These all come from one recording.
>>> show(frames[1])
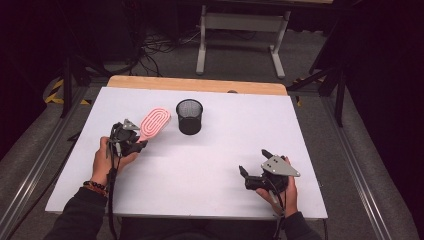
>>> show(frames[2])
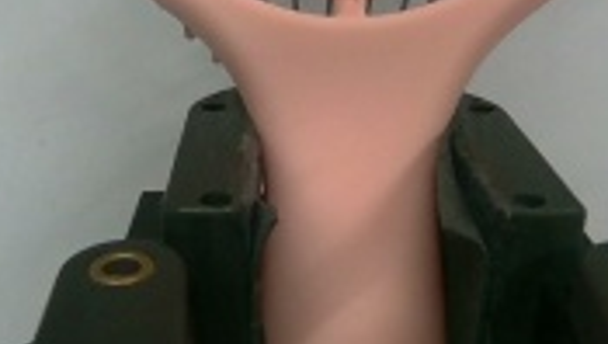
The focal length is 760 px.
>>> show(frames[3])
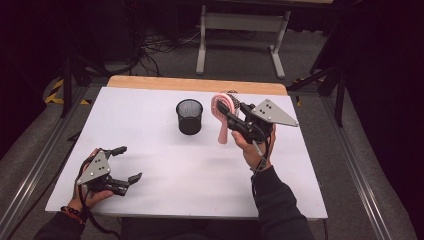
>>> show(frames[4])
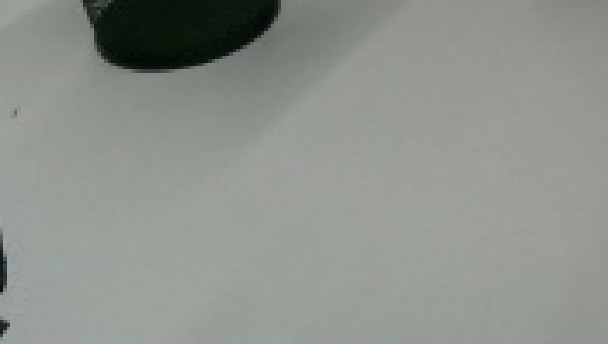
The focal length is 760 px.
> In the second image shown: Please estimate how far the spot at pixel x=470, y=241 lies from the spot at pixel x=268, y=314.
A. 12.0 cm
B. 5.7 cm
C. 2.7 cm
C
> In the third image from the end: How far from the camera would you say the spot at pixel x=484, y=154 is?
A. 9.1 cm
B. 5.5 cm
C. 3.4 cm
A
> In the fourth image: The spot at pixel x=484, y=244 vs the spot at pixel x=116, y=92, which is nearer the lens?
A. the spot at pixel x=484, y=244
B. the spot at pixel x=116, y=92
A
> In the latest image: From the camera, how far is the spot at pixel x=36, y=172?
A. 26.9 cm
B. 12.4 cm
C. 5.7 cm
A
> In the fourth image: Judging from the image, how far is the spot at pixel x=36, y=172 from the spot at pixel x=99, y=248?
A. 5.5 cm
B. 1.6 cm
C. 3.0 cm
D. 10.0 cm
A
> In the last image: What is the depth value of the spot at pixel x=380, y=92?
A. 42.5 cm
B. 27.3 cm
B
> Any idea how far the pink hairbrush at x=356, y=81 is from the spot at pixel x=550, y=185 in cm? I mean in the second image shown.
2.7 cm
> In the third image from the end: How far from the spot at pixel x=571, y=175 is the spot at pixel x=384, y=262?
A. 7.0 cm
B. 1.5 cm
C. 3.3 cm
A
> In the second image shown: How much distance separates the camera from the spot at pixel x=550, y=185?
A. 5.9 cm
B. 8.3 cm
B
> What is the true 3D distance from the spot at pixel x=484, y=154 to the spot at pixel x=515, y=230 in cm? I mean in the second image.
1.7 cm
